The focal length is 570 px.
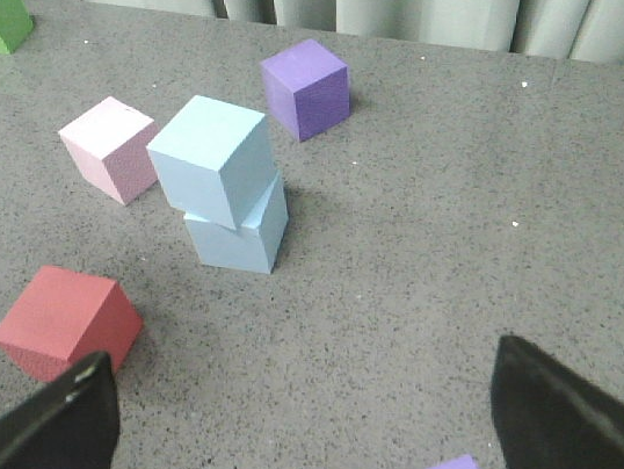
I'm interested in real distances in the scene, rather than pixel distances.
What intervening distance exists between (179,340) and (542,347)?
0.26 m

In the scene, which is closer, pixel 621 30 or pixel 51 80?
pixel 621 30

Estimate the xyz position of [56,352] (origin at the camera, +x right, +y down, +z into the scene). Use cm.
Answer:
(-16.0, 7.4, 35.8)

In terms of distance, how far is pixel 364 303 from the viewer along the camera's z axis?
0.43 meters

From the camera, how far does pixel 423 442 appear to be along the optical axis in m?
0.37

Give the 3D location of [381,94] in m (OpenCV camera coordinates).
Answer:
(0.070, -0.143, 0.586)

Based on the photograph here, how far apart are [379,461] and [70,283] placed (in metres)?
0.24

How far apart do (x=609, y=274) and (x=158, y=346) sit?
0.34 m

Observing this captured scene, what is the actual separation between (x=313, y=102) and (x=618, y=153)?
271mm

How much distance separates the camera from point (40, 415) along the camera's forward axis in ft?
0.29

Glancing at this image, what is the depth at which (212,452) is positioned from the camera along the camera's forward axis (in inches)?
14.64

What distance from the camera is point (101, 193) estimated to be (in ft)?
1.73

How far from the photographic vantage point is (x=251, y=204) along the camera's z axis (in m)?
0.41

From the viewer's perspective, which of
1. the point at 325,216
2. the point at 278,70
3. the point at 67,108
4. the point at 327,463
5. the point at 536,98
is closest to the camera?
the point at 327,463

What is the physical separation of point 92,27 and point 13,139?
0.664 feet

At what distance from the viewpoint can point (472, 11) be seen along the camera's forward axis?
599 mm

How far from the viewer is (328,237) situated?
475mm

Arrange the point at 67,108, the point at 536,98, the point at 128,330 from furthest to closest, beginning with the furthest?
the point at 67,108 → the point at 536,98 → the point at 128,330

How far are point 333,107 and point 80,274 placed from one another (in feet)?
0.91

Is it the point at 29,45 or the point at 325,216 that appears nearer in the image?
the point at 325,216

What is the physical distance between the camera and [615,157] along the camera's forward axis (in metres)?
0.51

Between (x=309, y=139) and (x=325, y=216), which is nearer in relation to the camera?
(x=325, y=216)

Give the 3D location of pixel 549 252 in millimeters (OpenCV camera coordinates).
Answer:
(183, 14, 449)
